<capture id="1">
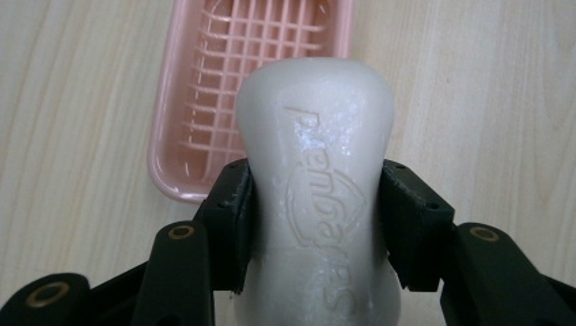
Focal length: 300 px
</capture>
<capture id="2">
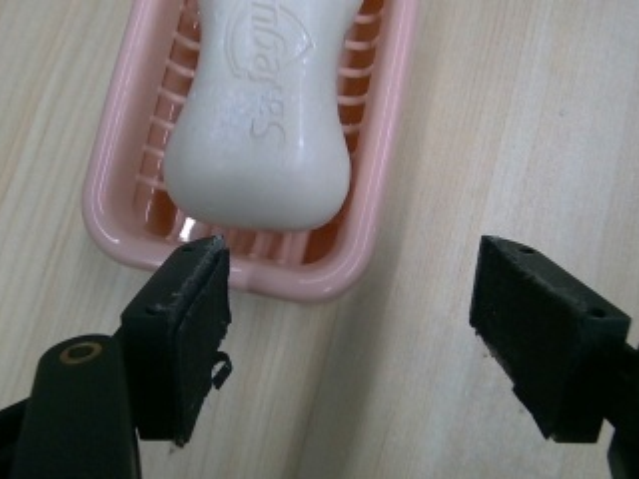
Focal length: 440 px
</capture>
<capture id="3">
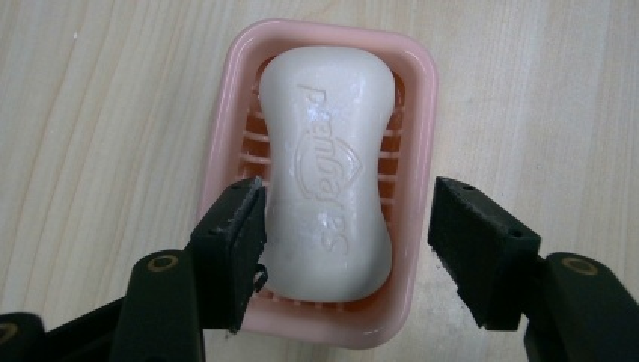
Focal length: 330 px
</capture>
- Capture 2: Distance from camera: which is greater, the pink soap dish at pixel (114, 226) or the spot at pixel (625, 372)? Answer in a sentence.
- The pink soap dish at pixel (114, 226), it's more distant.
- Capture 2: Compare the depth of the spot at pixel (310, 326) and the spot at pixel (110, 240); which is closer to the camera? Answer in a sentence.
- The spot at pixel (110, 240) is nearer the lens.
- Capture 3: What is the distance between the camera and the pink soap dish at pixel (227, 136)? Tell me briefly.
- Estimated at 13.2 centimetres.
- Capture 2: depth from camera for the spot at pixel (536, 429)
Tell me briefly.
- Maybe 14.5 centimetres.
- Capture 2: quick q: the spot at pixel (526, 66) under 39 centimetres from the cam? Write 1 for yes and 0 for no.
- 1
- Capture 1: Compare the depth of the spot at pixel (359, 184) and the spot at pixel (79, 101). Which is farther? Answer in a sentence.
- That's the spot at pixel (79, 101).
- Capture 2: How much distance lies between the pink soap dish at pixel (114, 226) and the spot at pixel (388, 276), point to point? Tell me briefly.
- 8.9 centimetres or so.
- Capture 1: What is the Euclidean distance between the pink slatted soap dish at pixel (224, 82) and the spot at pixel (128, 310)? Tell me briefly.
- 12.0 centimetres
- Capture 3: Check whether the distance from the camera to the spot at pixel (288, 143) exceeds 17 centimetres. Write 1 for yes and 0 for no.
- 0
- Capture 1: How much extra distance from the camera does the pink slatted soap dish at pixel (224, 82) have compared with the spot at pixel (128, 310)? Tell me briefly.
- Roughly 9.5 centimetres farther from the camera.
